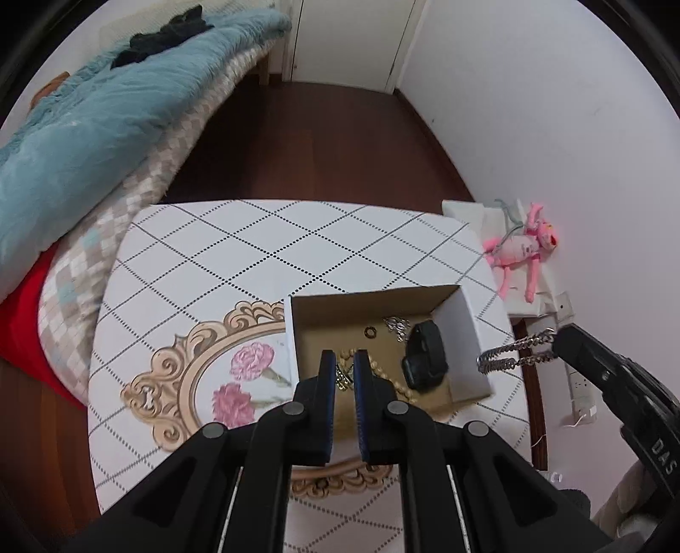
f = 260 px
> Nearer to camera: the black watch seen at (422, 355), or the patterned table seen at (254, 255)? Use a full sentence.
The nearer to the camera, of the black watch seen at (422, 355) and the patterned table seen at (254, 255), is the black watch.
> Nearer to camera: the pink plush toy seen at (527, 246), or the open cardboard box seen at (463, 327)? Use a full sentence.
The nearer to the camera, of the pink plush toy seen at (527, 246) and the open cardboard box seen at (463, 327), is the open cardboard box.
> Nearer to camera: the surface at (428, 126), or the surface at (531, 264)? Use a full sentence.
The nearer to the camera, of the surface at (428, 126) and the surface at (531, 264), is the surface at (531, 264).
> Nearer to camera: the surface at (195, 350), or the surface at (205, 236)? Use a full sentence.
The nearer to the camera, of the surface at (195, 350) and the surface at (205, 236), is the surface at (195, 350).
